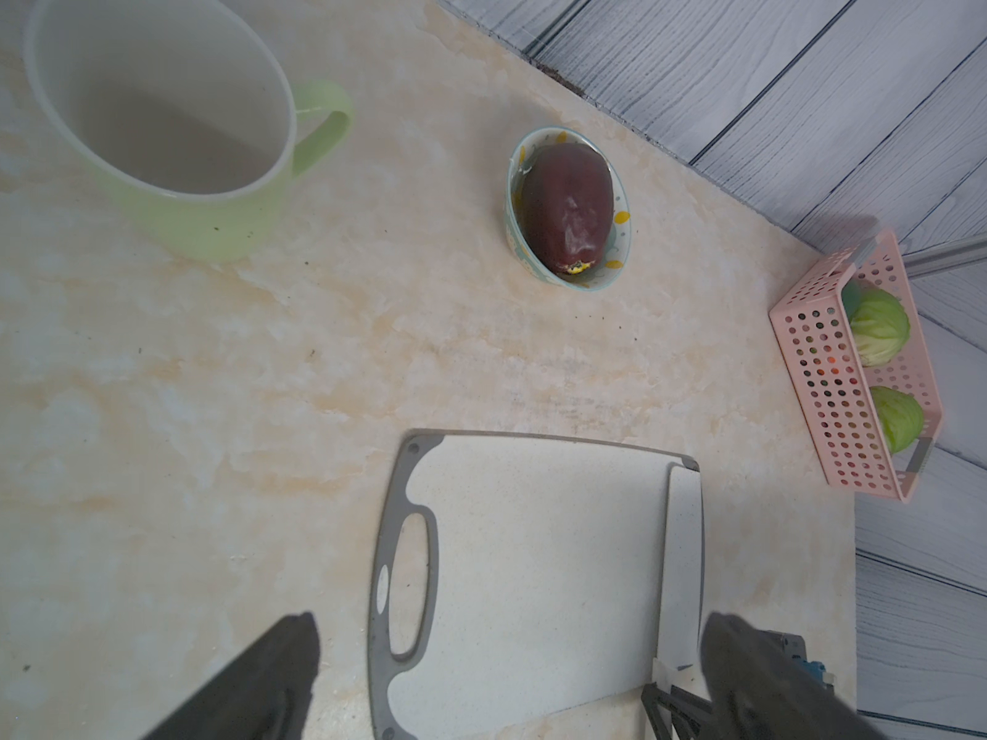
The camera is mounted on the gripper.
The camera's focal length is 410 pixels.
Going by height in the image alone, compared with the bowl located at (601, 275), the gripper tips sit lower.
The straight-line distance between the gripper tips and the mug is 25cm.
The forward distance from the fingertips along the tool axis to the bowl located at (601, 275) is 28cm.
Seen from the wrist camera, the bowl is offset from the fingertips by 9cm right.
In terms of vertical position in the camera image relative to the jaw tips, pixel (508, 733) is further down.
